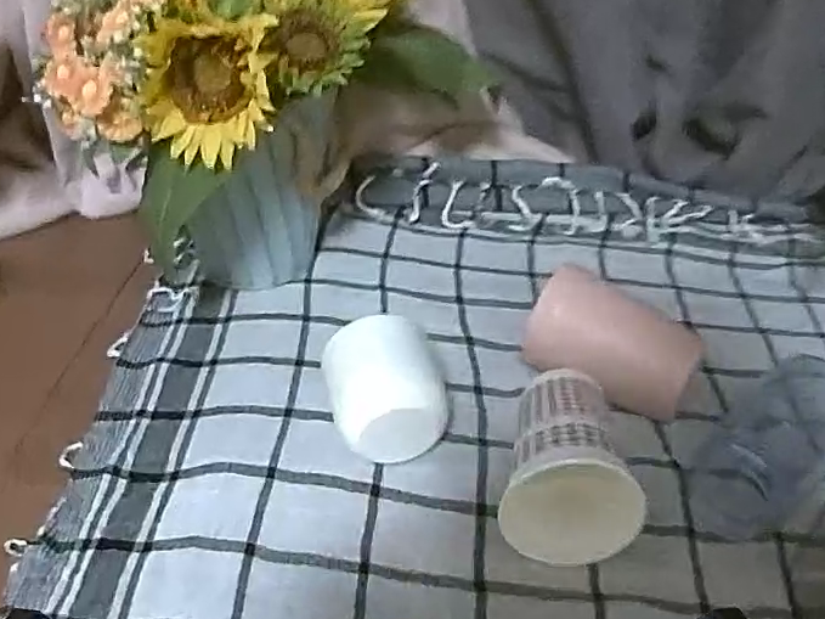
Query: Nudging the sunflower vase so it sits nearer the image's vertical centre line means moving it which way, right or left?
Result: right
Query: Moving leftward in the image from the white cup @ x=385, y=388, is the gripper heading away from or toward the pink cup @ x=609, y=342?
Result: away from
Query: An arrow in the image starts at the pink cup @ x=609, y=342 and ends at the sunflower vase. Ignoring vertical movement, which way does it point, left or right?
Result: left
Query: If the sunflower vase and the patterned paper cup @ x=566, y=471 were towed in a line straight toward the camera, would the sunflower vase be in front?
Result: no
Query: Which direction should the patterned paper cup @ x=566, y=471 be nudged, right or left, to bring it sideways toward the white cup @ x=385, y=388 in the picture?
Result: left
